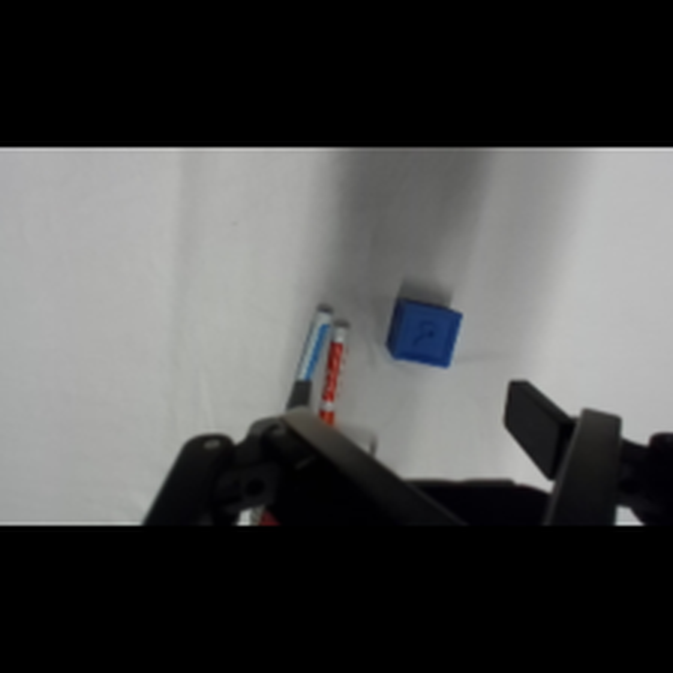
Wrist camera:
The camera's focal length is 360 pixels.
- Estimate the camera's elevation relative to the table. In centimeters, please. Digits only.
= 39
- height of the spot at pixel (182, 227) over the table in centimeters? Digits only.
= 0
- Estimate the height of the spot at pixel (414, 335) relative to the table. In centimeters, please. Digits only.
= 5
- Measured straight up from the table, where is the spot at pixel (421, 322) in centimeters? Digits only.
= 5
